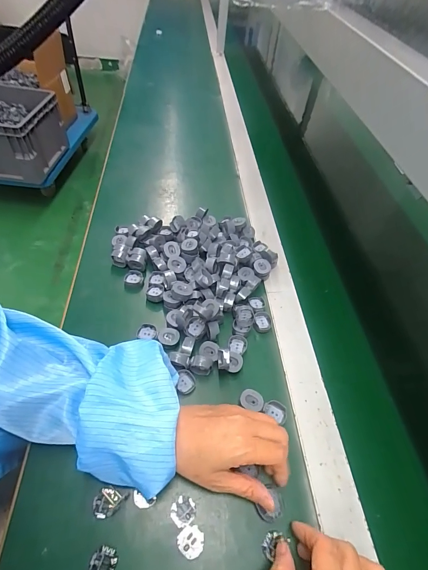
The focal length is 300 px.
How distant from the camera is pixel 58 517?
28.8 centimetres

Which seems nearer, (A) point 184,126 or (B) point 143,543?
(B) point 143,543

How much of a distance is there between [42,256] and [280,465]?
4.842 ft

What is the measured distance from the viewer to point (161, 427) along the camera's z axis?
0.28 meters

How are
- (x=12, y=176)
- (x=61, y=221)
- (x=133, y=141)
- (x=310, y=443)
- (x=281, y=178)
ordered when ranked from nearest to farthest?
(x=310, y=443) < (x=133, y=141) < (x=281, y=178) < (x=12, y=176) < (x=61, y=221)

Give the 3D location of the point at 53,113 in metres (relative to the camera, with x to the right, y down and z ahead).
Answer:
(-0.815, -0.870, 1.545)

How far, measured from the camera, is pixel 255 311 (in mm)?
444

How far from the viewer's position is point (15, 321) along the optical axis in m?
0.34

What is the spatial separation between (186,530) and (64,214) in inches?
64.34

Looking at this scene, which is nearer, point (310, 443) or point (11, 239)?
point (310, 443)

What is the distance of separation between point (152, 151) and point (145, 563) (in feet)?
2.37

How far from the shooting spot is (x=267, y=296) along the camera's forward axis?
474 mm

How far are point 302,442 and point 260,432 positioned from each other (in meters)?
0.08

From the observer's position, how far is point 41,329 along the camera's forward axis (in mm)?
342

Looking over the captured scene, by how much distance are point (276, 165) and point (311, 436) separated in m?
0.93

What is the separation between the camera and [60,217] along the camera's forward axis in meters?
1.60

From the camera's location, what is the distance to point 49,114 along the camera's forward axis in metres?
1.52

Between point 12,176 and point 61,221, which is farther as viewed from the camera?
point 61,221

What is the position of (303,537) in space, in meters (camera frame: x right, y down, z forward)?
(0.081, 0.228, 0.275)

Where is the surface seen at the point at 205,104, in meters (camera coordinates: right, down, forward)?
(-0.028, -0.575, 0.973)

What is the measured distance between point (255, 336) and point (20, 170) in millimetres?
1498

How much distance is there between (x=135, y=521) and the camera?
29.3 cm

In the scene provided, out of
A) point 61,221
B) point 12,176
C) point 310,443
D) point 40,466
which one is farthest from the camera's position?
point 61,221
